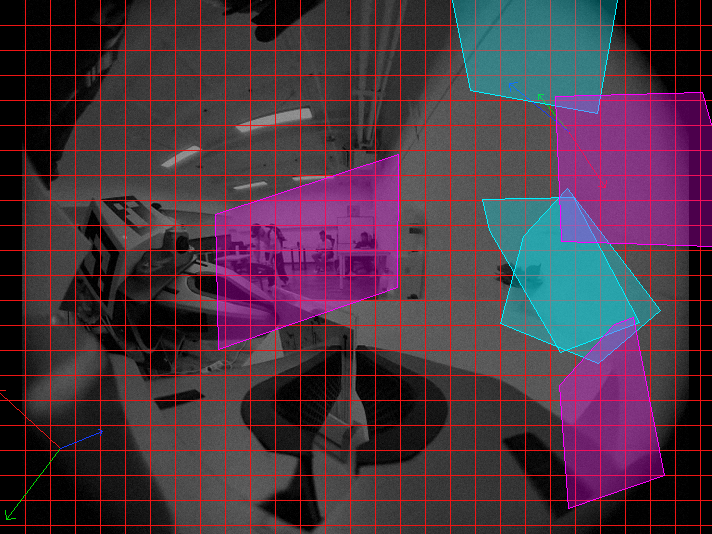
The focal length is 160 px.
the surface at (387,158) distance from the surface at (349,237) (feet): 7.4
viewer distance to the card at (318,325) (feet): 0.4
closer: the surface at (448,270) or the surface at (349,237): surface at (448,270)
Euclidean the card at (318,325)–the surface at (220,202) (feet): 19.6
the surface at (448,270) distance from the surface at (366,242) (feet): 9.0
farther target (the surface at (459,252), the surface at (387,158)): surface at (387,158)
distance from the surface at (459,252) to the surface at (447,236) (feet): 0.6
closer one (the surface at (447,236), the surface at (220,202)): surface at (447,236)
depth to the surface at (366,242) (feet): 11.9
